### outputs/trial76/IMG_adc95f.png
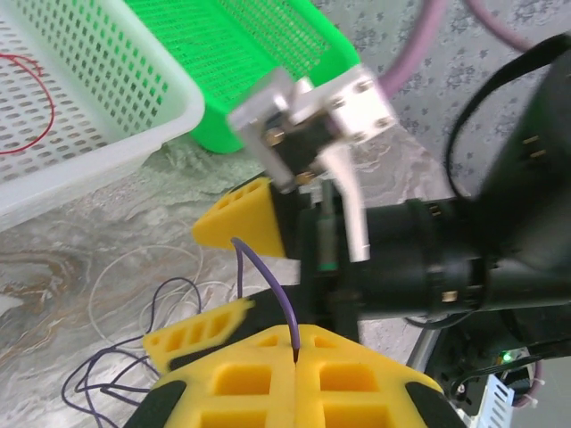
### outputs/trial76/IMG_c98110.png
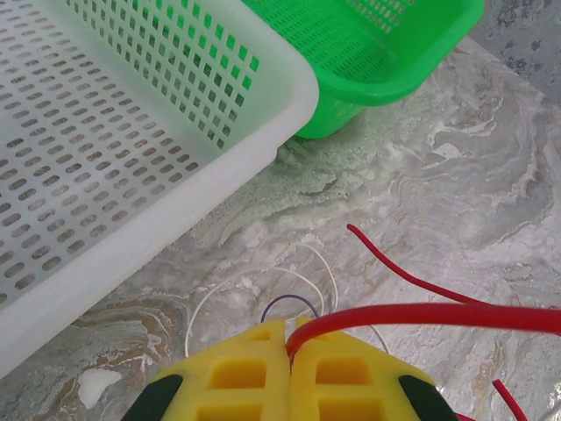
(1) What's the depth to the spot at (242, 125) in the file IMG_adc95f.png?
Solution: 0.122m from the camera.
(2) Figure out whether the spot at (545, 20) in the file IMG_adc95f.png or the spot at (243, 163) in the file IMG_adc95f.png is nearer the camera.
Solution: The spot at (243, 163) in the file IMG_adc95f.png is nearer the lens.
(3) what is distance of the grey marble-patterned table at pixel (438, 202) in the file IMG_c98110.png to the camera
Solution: Close to 0.323m.
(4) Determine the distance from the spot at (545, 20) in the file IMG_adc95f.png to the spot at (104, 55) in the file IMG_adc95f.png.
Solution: Roughly 0.570m in a straight line.
